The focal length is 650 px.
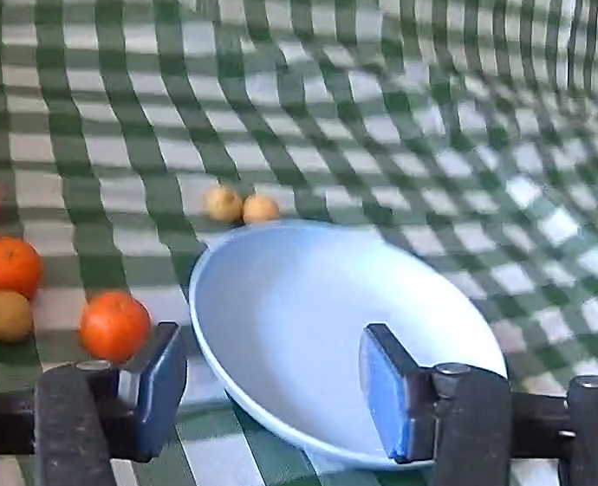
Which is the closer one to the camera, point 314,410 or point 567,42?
point 314,410

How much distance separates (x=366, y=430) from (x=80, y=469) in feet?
0.96

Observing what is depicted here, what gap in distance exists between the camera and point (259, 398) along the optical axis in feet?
1.11

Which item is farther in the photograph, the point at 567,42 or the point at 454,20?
the point at 567,42

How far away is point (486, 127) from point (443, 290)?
13.58 inches

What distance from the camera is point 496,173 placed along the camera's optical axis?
68.4 cm

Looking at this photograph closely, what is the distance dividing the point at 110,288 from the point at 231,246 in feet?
0.27

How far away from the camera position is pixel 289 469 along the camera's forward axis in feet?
1.03

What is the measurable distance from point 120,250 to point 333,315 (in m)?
0.14

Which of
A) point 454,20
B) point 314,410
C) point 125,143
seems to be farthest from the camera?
point 454,20

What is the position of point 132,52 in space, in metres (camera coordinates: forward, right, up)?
(0.606, -0.166, 0.188)

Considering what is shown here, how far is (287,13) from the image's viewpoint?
0.71 metres

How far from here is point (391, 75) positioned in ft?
2.38

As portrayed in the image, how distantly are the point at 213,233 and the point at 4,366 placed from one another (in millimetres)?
196

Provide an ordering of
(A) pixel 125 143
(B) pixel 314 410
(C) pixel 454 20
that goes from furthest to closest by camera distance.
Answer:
(C) pixel 454 20
(A) pixel 125 143
(B) pixel 314 410

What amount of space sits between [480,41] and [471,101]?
0.15 m

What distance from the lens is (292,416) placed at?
1.114ft

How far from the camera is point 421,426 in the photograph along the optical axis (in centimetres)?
9.8

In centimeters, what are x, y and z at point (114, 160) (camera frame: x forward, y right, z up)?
(48.3, -14.2, 6.2)

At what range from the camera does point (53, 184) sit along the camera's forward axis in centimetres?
43.0

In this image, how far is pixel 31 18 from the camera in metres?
0.57

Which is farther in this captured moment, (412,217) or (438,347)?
(412,217)

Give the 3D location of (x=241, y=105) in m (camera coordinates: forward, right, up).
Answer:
(0.628, -0.057, 0.136)
